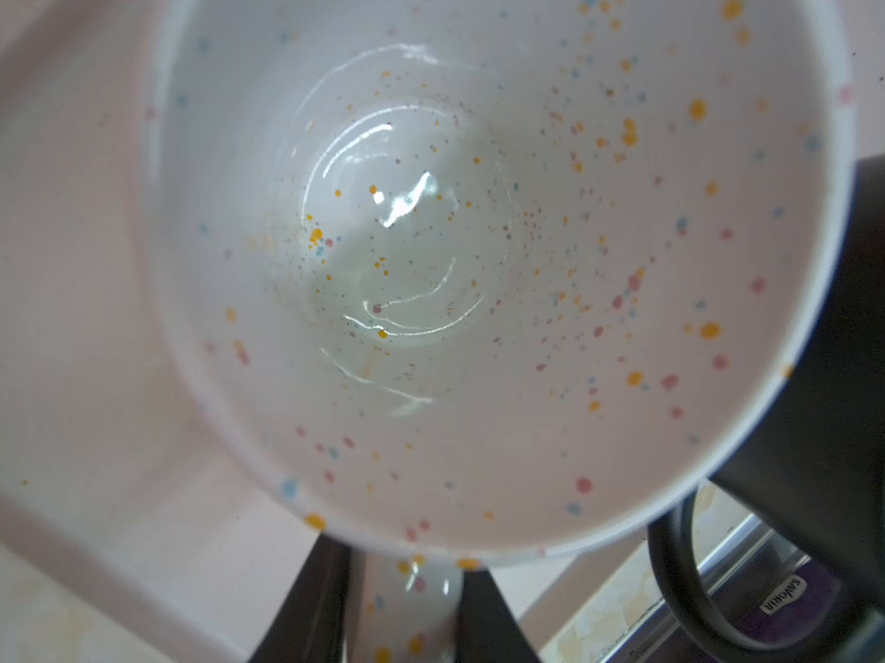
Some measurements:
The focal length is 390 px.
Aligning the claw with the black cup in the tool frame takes 0.077m right and 0.035m up.
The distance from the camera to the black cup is 0.067m.
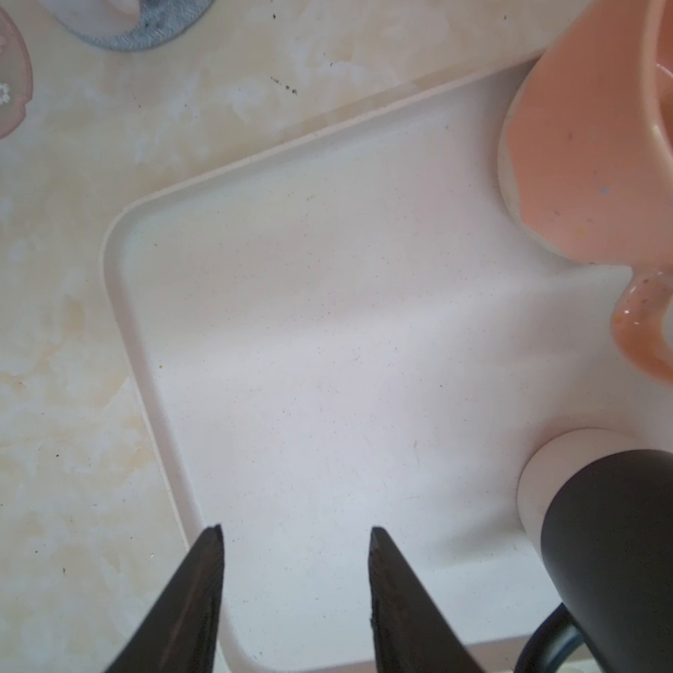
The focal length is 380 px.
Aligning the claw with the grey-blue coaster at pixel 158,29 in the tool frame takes 0.066m left and 0.127m up.
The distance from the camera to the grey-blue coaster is 0.180m.
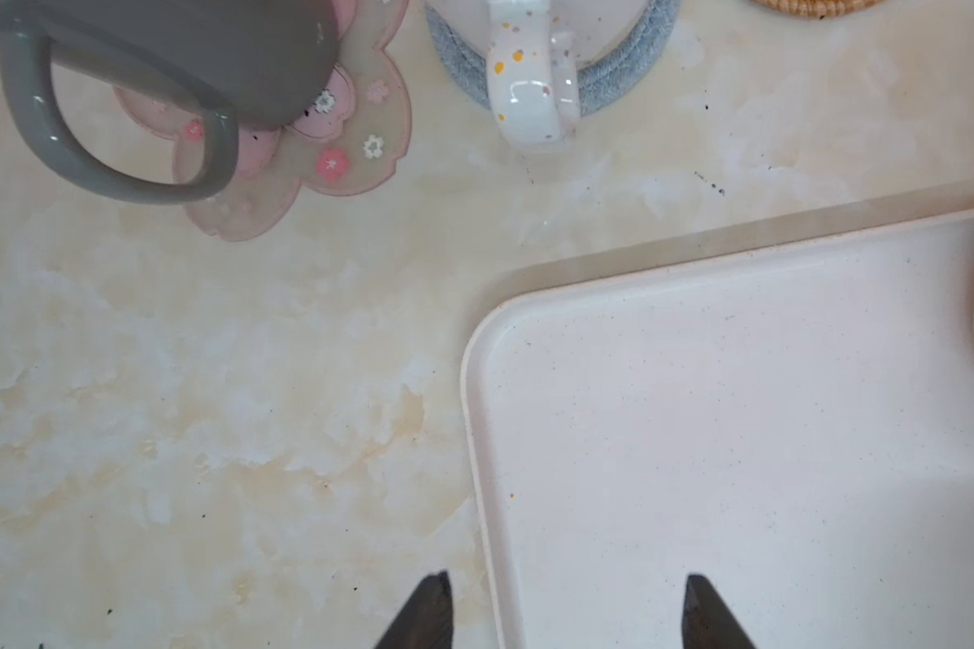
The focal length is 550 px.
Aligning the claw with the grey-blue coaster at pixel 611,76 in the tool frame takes 0.018m right and 0.060m up.
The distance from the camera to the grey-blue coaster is 0.220m.
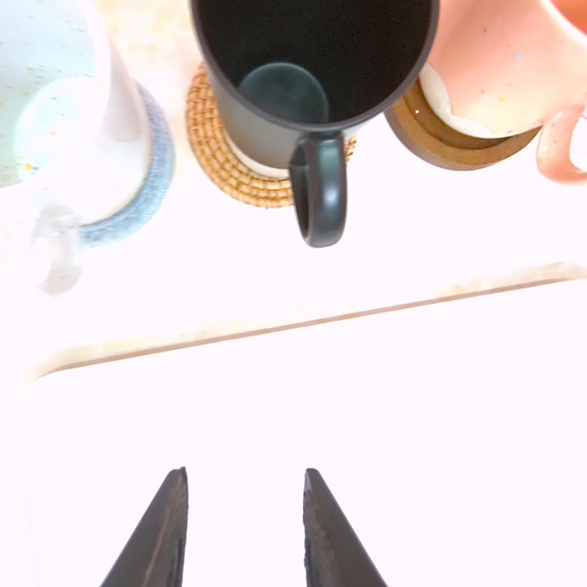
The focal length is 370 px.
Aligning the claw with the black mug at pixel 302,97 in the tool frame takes 0.034m right and 0.075m up.
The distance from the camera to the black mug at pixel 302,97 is 0.227m.
